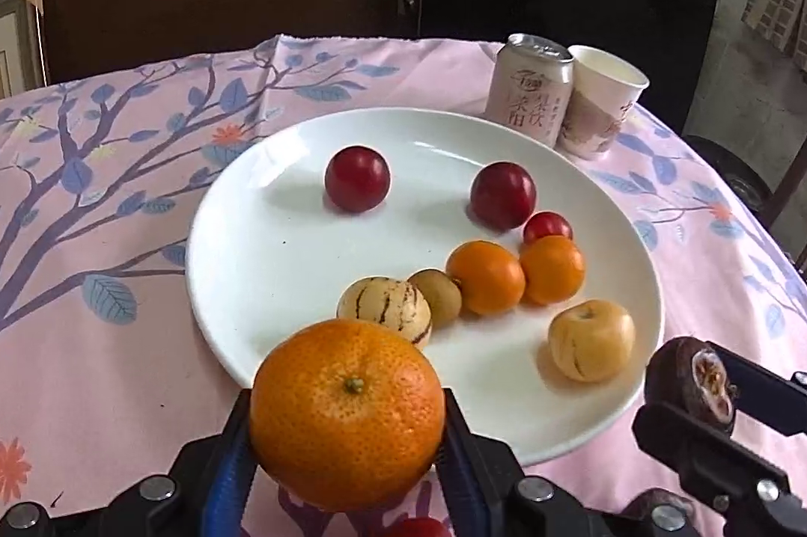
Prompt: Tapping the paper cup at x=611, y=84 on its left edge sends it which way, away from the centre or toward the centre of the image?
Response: Away from the centre

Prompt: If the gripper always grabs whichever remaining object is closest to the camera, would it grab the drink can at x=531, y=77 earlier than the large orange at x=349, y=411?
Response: No

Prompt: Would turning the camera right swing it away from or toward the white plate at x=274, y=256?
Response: Away from

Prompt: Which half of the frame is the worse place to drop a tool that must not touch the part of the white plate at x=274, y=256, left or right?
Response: Left

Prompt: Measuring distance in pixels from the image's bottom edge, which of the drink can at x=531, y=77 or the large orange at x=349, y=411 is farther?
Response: The drink can

